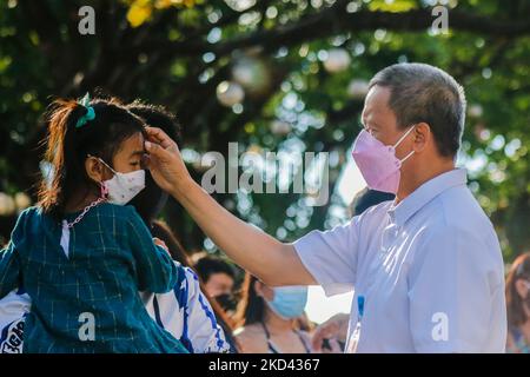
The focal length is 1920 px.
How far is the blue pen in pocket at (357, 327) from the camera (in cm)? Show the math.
Opposite edges: (362, 295), (350, 352)
Real span ≈ 18.4 cm
Apparent span = √((362 − 350)² + (352 − 295)²) = 58 px
Depth = focal length × real span / apparent span = 1920 × 18.4 / 58 = 609.1 cm
